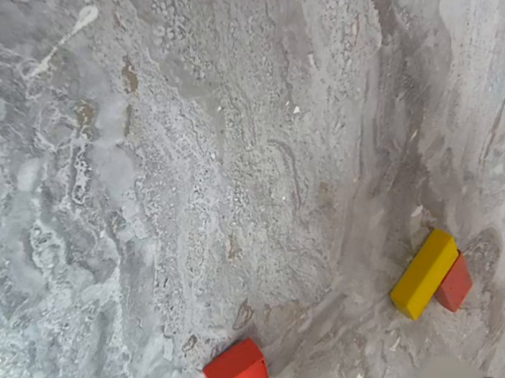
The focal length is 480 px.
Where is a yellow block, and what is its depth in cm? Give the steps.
Location: (436, 257)
Edges: (401, 310), (451, 235)
Size in pixels = sqrt((451 - 401)^2 + (310 - 235)^2) = 90 px
Real size ≈ 6.1 cm
Distance from the camera = focal length * real size / size in pixels = 480 * 6.1 / 90 = 32.5 cm
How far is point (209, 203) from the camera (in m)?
0.21
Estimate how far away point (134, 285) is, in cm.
19.6
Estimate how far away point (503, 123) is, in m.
0.37
